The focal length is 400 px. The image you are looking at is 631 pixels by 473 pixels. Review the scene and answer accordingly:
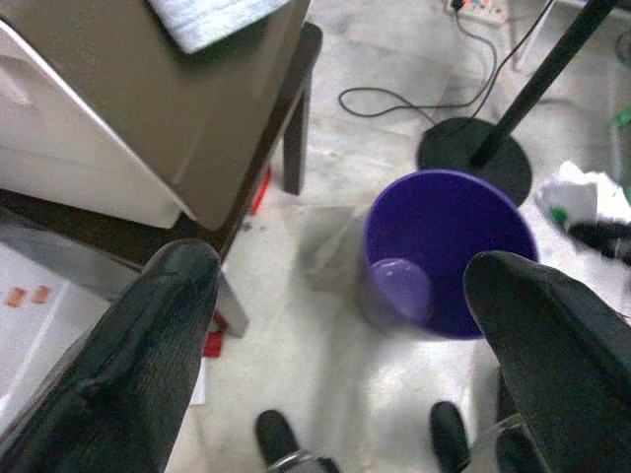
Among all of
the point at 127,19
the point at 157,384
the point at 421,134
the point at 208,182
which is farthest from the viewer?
the point at 421,134

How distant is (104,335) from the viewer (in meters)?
0.062

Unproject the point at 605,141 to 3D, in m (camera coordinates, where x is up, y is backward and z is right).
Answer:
(0.263, -1.109, 0.787)

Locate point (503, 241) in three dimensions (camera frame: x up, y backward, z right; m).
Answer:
(-0.009, -0.675, 0.307)

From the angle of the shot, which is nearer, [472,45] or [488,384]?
[488,384]

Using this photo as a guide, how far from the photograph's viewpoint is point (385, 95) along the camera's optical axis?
1074 mm

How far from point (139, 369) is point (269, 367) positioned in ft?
2.538

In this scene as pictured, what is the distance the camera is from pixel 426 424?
0.781 metres

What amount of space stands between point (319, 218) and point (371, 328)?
0.269 metres

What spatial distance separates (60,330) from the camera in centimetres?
53.8

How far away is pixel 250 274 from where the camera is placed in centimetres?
85.6

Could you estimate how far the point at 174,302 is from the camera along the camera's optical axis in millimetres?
71

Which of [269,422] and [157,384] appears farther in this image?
[269,422]

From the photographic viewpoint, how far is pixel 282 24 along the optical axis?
1.136 feet

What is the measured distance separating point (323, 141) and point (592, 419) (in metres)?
0.972

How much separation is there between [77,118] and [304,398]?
0.687 metres

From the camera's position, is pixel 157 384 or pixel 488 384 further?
pixel 488 384

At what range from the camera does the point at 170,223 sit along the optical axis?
0.424 metres

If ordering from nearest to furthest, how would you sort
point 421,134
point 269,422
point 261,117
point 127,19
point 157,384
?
point 157,384 → point 127,19 → point 261,117 → point 269,422 → point 421,134

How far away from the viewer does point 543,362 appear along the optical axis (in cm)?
7.4

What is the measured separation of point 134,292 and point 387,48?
1.218 metres

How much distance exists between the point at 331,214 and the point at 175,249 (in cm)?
84.4

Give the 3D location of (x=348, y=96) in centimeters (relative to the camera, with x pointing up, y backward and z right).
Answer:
(37.0, -105.9, 7.6)
